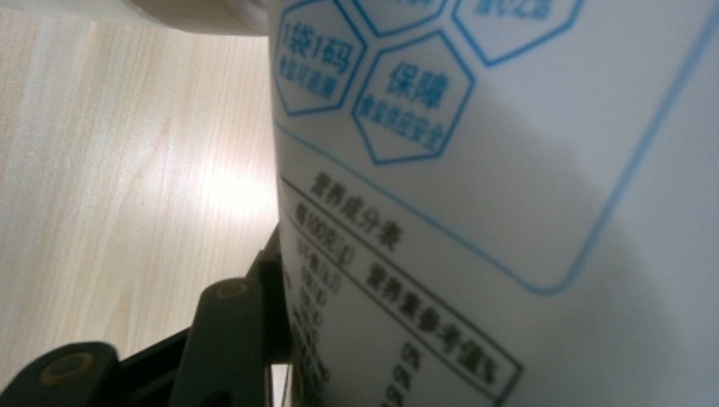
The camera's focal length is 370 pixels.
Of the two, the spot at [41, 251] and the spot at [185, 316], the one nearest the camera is the spot at [41, 251].
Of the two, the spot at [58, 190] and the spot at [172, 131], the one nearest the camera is the spot at [58, 190].
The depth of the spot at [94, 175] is 0.153 m.
